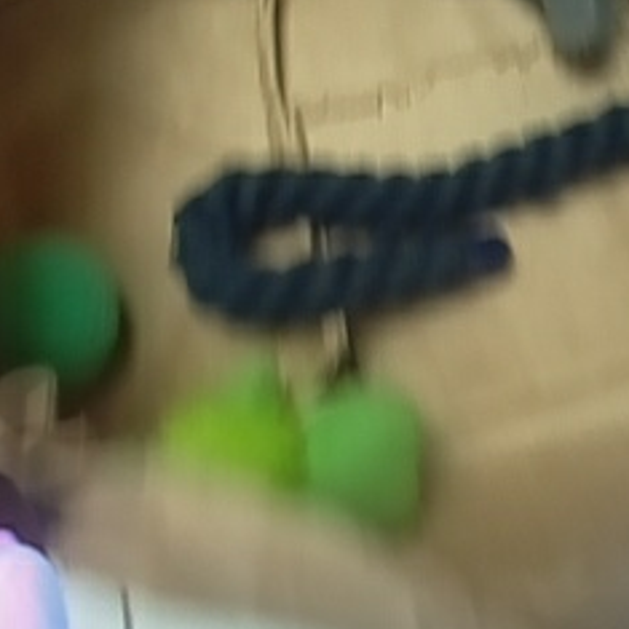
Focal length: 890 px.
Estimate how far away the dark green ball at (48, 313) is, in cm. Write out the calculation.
Real size ≈ 3.7 cm
Edges: (27, 364), (79, 241)
Size in the image = √((79 − 27)² + (364 − 241)²) = 134 px
Distance from the camera = focal length × real size ÷ size in the image = 890 × 3.7 ÷ 134 = 24.6 cm
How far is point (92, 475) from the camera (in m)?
0.130
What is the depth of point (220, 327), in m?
0.241
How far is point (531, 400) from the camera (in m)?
0.234
